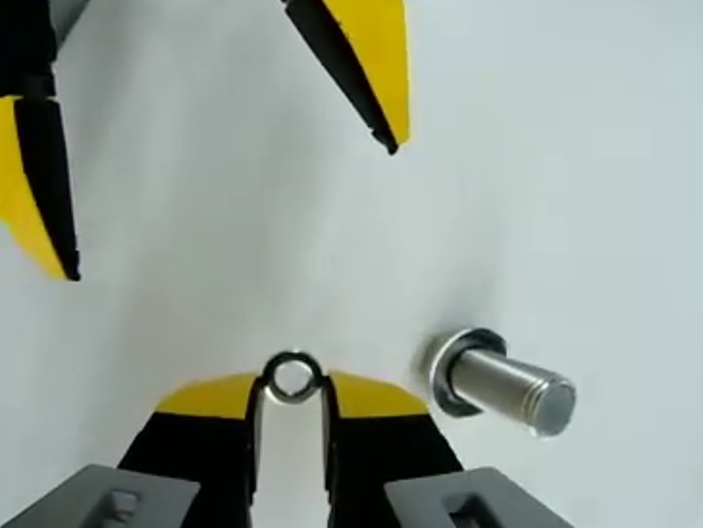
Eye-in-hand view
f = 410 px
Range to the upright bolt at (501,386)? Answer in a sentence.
The z-distance from the camera to the upright bolt at (501,386) is 115 mm.
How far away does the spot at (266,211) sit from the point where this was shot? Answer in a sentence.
Relative to the camera, the spot at (266,211) sits at a depth of 149 mm.
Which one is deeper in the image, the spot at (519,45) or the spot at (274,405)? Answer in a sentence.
Depth comparison of the spot at (274,405) and the spot at (519,45): the farther is the spot at (519,45).
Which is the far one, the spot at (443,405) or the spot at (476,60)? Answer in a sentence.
Given the spot at (443,405) and the spot at (476,60), the farther one from the lens is the spot at (476,60).
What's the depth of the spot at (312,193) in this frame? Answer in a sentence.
The distance from the camera to the spot at (312,193) is 153 mm.
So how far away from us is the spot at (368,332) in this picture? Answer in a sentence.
From where the picture was taken, the spot at (368,332) is about 157 mm away.
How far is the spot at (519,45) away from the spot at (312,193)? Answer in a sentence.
Between the spot at (519,45) and the spot at (312,193), the distance is 133 mm.
